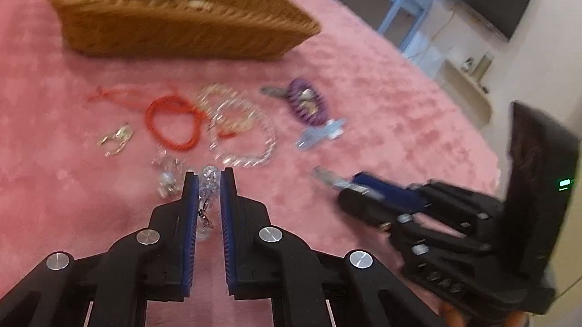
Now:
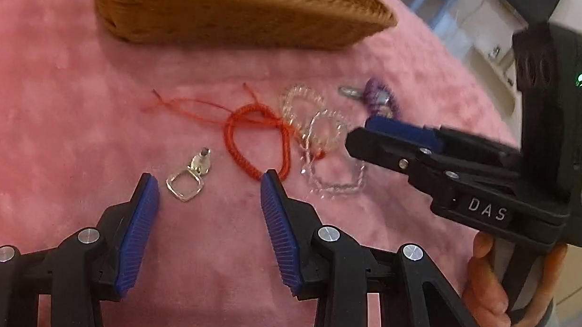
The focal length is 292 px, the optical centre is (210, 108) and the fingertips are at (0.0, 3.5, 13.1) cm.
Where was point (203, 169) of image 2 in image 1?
[125, 136]
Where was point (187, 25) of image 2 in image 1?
[128, 40]
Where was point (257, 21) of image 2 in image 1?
[185, 36]
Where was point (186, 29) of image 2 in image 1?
[127, 43]
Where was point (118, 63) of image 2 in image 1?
[75, 68]
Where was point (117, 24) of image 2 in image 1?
[75, 41]
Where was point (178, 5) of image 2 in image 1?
[116, 24]
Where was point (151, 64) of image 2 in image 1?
[100, 69]
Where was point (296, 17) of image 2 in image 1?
[215, 29]
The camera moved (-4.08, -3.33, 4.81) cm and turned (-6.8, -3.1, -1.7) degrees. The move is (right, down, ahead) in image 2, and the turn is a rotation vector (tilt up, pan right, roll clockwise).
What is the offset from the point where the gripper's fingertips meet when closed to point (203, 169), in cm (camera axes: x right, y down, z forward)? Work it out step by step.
Same point in image 1: (125, 136)
Lens distortion: small
Without the rotation = (125, 136) rotated by (6.8, 3.1, 1.7) degrees = (142, 99)
Disparity in y = 99 - 169 = -70 px
Pixels from centre = 99 - 108 = -9 px
Depth = (focal length * move down - pixels from centre * move ahead) / disparity = (292 * (-3.33) - (-9) * 4.81) / (-70) = (-972.36 - (-43.29)) / (-70) = -929.07 / (-70) = 13.3 cm
Right of the camera = (x - centre x) * depth / focal length = (203 - 210) * 13.3 / 292 = -0.3 cm
Down from the camera = (y - centre y) * depth / focal length = (169 - 108) * 13.3 / 292 = 2.8 cm
Offset = (right, down, depth) - fingertips = (-0.3, 2.8, 13.3) - (0.0, 3.5, 13.1) = (-0.3, -0.7, 0.2) cm
Is that point where the fingertips would close? yes
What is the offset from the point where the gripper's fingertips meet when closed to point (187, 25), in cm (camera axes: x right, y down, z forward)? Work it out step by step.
Same point in image 1: (128, 40)
Lens distortion: too large to triangulate
Depth ≈ 17.7 cm
Right of the camera = (x - centre x) * depth / focal length = (187 - 210) * 17.7 / 292 = -1.4 cm
Down from the camera = (y - centre y) * depth / focal length = (25 - 108) * 17.7 / 292 = -5.0 cm
Offset = (right, down, depth) - fingertips = (-1.4, -5.0, 17.7) - (0.0, 3.5, 13.1) = (-1.4, -8.5, 4.6) cm
Is that point where the fingertips would close? no
